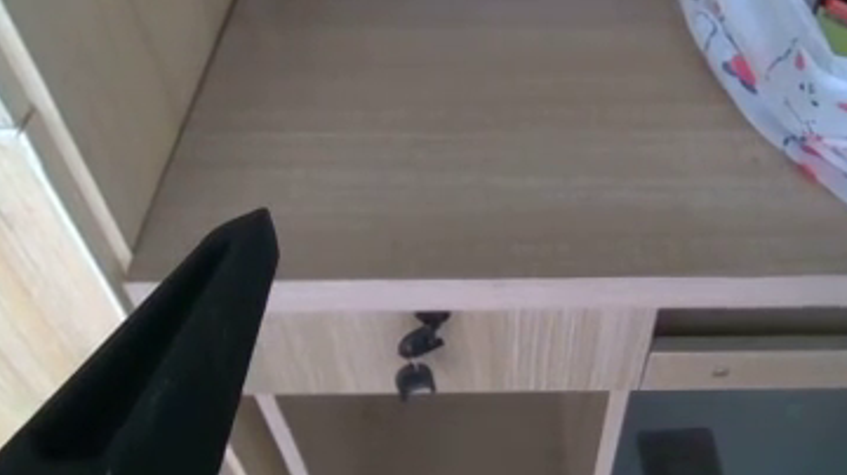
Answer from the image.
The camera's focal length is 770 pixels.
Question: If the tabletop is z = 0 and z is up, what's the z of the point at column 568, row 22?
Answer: 0.000 metres.

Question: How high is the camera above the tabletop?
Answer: 0.352 metres.

